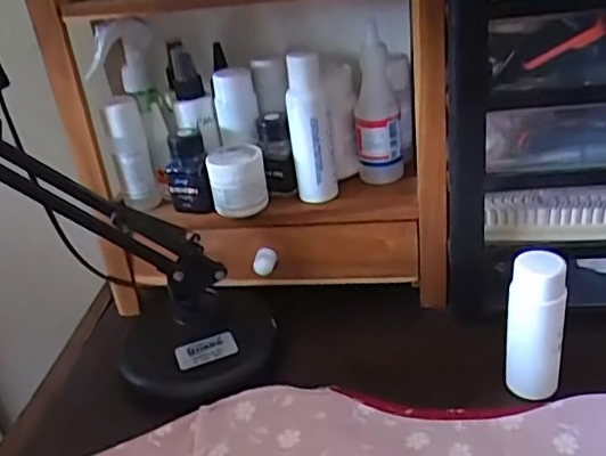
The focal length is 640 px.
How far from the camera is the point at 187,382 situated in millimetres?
522

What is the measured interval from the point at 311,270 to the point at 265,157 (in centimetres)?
11.3

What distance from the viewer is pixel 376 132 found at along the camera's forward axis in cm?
56.0

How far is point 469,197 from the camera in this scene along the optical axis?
50.1 centimetres

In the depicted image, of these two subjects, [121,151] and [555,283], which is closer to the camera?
[555,283]

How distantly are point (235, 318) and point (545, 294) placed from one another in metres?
0.26

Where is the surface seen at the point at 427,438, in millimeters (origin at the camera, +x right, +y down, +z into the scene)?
(91, 154, 466)

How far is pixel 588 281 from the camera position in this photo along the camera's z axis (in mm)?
558

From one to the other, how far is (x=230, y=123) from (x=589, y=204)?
0.32 metres

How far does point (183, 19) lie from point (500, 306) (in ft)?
1.29

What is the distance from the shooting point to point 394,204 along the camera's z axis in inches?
22.14

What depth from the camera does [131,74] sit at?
0.59 meters

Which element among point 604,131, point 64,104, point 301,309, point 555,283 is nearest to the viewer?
point 555,283

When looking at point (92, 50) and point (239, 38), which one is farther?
point (239, 38)

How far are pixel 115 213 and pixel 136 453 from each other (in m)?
0.18

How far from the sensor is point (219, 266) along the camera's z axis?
22.56 inches

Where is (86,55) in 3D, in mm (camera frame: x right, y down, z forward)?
(-188, -150, 553)

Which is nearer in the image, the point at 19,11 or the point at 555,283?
the point at 555,283

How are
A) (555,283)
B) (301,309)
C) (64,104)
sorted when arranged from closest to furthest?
(555,283) < (64,104) < (301,309)

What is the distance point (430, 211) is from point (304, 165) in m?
0.12

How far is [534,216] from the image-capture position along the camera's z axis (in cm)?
54.3

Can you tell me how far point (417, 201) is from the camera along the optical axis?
0.56 m

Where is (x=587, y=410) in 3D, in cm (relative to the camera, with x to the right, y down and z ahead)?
(20.3, 13.1, 45.6)
